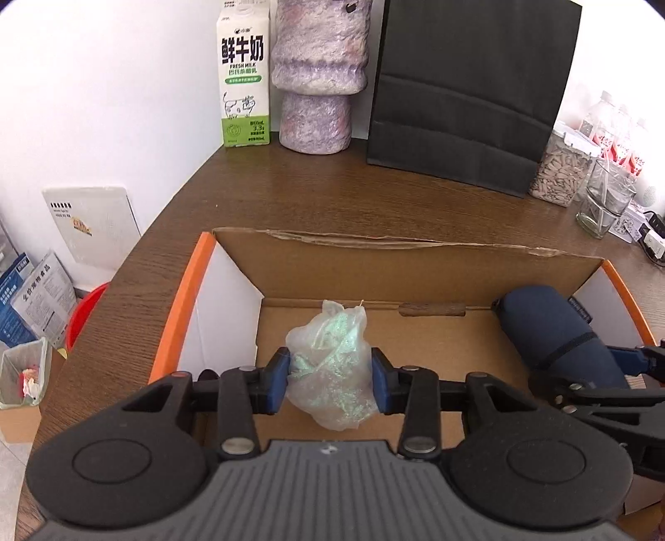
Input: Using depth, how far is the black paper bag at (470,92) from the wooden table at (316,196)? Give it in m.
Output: around 0.246 meters
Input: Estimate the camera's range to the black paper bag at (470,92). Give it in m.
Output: around 0.318 meters
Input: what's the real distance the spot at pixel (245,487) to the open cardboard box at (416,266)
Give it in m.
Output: around 0.181 meters
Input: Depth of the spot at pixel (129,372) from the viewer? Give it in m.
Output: around 0.185 meters
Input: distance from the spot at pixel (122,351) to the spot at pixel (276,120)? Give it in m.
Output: around 0.402 meters
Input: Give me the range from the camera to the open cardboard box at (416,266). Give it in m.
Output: around 0.205 meters
